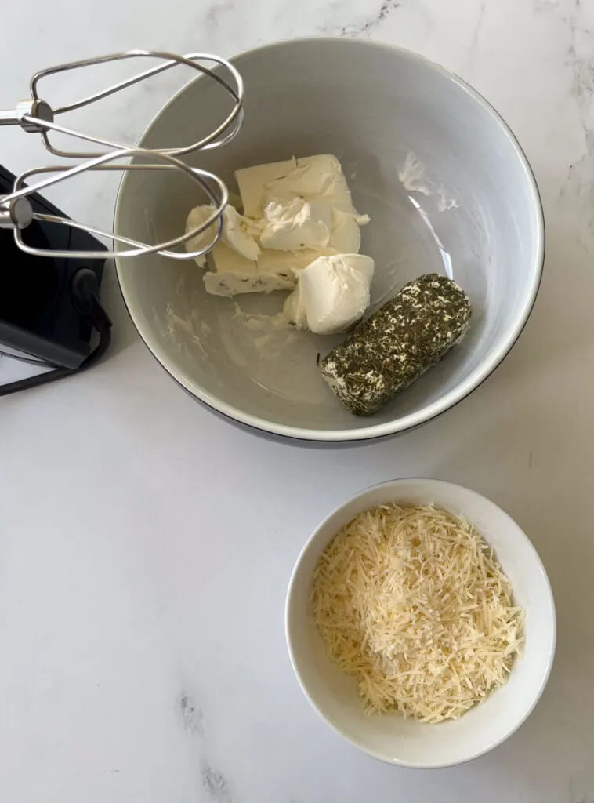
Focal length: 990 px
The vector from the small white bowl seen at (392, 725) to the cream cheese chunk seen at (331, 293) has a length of 9.7 inches.
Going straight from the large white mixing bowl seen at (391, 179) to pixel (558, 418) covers 7.2 inches.
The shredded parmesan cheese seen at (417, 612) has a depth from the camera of 21.7 inches.
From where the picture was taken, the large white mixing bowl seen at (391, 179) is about 25.0 inches away.
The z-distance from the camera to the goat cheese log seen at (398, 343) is 22.4 inches.
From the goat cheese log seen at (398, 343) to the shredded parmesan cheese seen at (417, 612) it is 6.0 inches.
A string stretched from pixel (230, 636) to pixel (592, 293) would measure 11.9 inches.
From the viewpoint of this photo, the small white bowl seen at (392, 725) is 21.8 inches away.
